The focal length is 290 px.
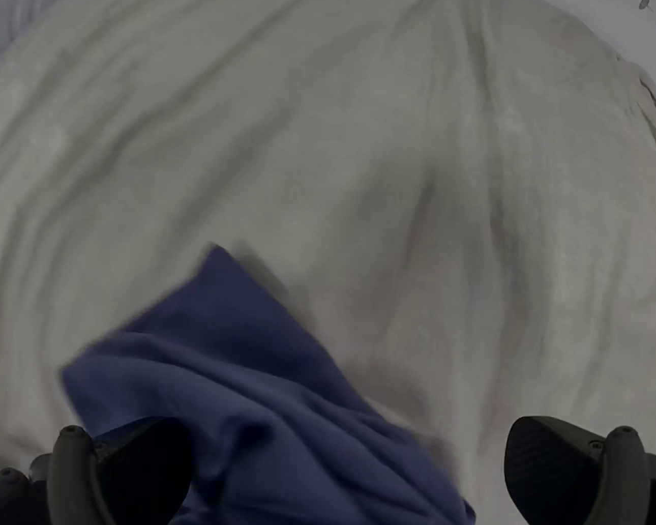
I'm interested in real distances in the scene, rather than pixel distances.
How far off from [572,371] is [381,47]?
22.9 cm

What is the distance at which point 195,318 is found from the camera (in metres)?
0.10

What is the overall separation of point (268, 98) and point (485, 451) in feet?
0.67

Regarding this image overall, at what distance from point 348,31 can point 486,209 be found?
156mm

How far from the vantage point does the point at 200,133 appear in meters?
0.13

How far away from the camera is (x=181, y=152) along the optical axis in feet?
0.42

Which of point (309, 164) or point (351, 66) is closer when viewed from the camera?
point (309, 164)

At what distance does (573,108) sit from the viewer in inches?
6.55

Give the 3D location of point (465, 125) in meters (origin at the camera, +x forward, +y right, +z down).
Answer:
(0.141, 0.077, -0.080)

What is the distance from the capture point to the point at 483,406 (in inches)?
4.02

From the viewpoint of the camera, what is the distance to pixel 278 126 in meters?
0.13

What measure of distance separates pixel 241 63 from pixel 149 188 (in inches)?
3.82

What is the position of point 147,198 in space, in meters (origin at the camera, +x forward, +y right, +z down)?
(0.122, -0.087, -0.032)

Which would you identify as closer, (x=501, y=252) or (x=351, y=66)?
(x=501, y=252)

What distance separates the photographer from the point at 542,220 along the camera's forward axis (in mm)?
129

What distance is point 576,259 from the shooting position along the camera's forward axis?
124 millimetres

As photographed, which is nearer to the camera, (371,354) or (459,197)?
(371,354)

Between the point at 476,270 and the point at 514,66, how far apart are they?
196mm

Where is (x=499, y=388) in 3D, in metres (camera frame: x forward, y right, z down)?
(0.104, 0.076, 0.055)

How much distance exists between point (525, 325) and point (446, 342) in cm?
4.5

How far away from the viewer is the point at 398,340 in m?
0.11
